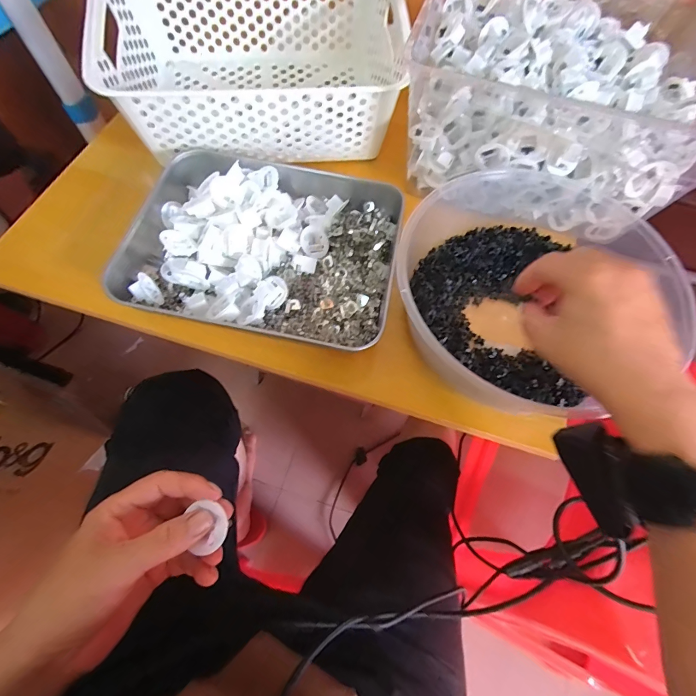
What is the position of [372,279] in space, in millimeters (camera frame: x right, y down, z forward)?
(25, -71, 378)

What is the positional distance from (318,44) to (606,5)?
354 mm

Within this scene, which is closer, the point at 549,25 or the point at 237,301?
the point at 237,301

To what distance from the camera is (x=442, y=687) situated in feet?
1.148

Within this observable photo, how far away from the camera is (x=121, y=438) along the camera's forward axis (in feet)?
1.267

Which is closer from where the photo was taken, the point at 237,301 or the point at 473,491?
the point at 237,301

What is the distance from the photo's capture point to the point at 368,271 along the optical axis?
38.1 centimetres

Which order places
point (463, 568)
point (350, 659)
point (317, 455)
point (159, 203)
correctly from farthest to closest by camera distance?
point (317, 455), point (463, 568), point (159, 203), point (350, 659)

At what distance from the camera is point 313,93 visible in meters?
0.349

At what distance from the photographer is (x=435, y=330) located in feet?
1.129

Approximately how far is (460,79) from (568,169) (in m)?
0.148

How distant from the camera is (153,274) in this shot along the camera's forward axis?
36.1 cm

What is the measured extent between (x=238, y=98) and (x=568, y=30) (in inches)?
13.68

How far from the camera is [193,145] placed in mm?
392

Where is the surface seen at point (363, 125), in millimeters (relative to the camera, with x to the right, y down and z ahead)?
(17, -242, 397)

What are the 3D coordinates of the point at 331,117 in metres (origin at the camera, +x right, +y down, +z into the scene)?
(-0.017, -0.237, 0.376)

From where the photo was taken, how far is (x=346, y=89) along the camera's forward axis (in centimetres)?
35.1

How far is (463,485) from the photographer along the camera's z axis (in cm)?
64.0

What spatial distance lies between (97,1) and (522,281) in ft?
1.550

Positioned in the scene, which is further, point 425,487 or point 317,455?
point 317,455

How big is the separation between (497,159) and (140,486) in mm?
416

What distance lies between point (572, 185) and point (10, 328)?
110.3 centimetres

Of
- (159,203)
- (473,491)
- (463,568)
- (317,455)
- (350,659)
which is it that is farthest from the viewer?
(317,455)
